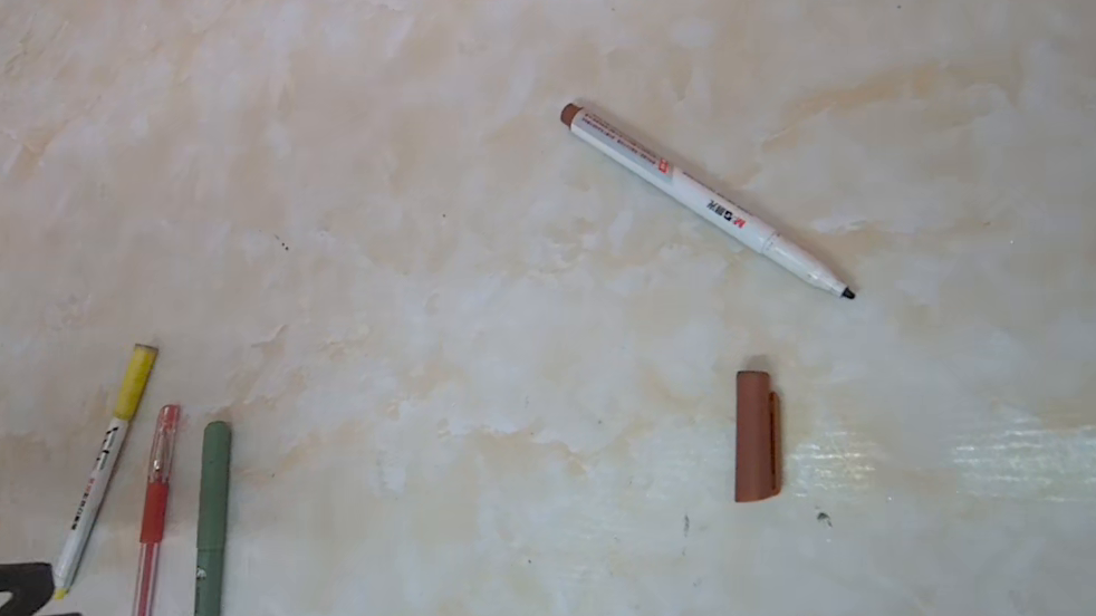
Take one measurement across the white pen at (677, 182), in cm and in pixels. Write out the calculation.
Actual span ~ 12.9 cm
Opposite edges: (565, 109), (853, 297)
Span in pixels = sqrt((853 - 565)**2 + (297 - 109)**2) = 344 px
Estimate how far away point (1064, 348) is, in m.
0.23
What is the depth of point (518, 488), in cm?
30.7
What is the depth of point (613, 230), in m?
0.31
